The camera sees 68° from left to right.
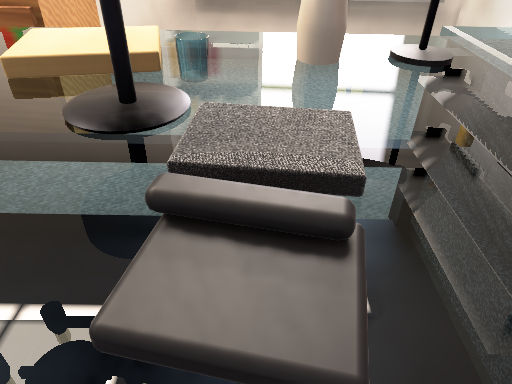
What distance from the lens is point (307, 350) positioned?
0.282 m

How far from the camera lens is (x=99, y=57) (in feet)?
2.757

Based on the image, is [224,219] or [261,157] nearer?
[224,219]

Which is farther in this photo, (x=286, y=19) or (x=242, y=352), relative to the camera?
(x=286, y=19)

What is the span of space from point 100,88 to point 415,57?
2.490ft

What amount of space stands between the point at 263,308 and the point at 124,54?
0.526m

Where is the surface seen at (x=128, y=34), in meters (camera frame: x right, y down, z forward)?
(-0.325, -0.402, 0.972)

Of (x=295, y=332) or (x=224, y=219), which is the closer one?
(x=295, y=332)

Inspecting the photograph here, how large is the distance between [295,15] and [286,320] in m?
3.388

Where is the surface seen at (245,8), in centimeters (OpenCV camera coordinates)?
(-8.9, -155.8, 323.3)

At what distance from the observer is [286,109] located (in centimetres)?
64.1

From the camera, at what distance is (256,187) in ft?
1.295

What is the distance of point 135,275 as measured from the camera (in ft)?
1.108

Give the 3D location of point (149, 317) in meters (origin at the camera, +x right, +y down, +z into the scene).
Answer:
(-0.085, 0.100, 0.302)

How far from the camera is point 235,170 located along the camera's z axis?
0.491m

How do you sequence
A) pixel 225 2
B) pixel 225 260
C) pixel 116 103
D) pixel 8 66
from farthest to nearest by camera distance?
pixel 225 2
pixel 8 66
pixel 116 103
pixel 225 260

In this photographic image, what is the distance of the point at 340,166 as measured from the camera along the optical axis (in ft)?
1.625

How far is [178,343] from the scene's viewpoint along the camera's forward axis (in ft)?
0.938

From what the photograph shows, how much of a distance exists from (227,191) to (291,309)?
0.447ft

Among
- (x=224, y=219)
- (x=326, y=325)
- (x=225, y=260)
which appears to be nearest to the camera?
(x=326, y=325)

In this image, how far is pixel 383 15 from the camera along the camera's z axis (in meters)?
3.263

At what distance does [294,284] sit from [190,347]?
10.2 centimetres

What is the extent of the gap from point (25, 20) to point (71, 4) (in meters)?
0.368
